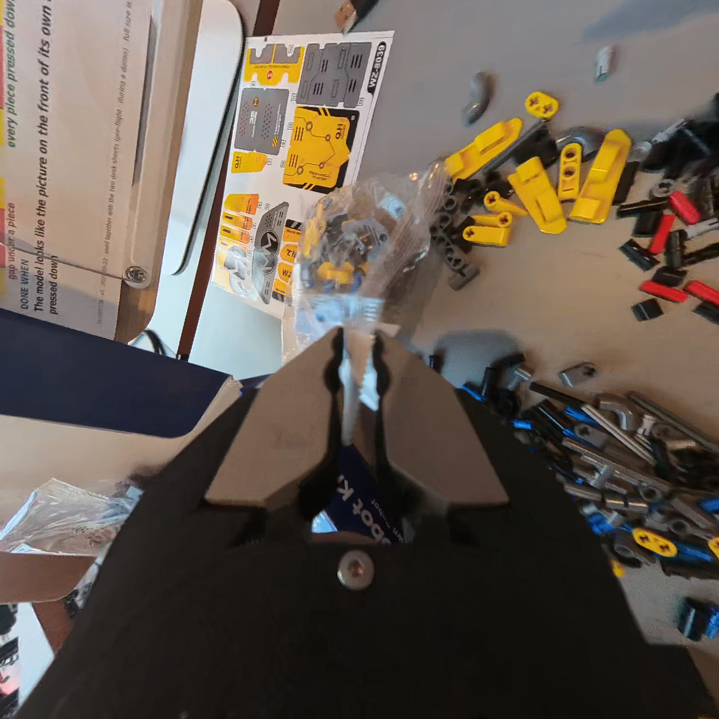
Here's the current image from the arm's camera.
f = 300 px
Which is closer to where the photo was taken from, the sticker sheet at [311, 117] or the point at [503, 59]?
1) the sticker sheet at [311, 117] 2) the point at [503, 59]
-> 2)
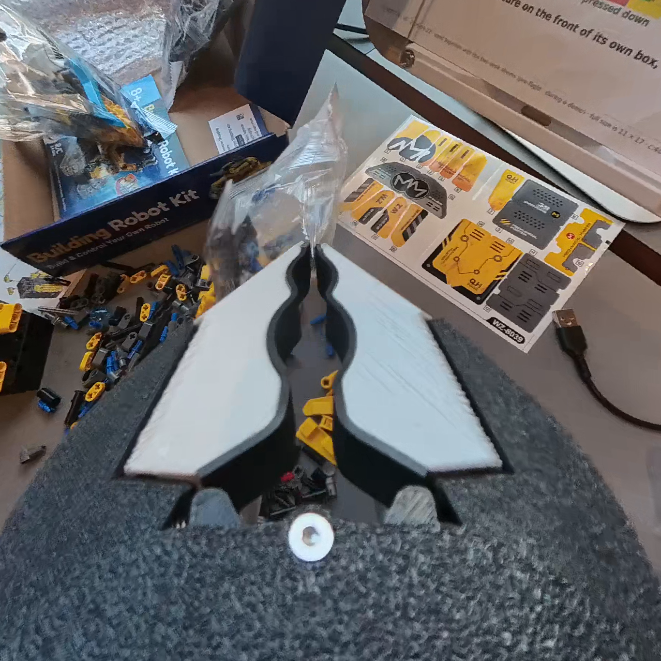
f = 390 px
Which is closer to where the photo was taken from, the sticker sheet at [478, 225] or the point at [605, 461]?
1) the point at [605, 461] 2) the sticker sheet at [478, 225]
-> 1)
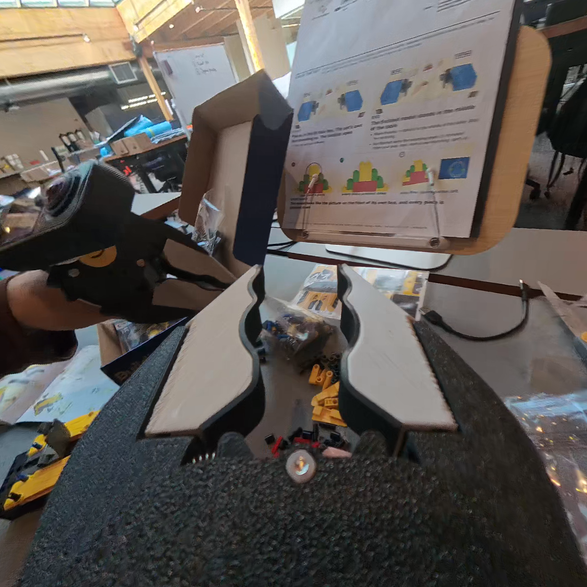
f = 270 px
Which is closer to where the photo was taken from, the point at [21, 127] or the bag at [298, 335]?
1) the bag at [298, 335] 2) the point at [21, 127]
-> 1)
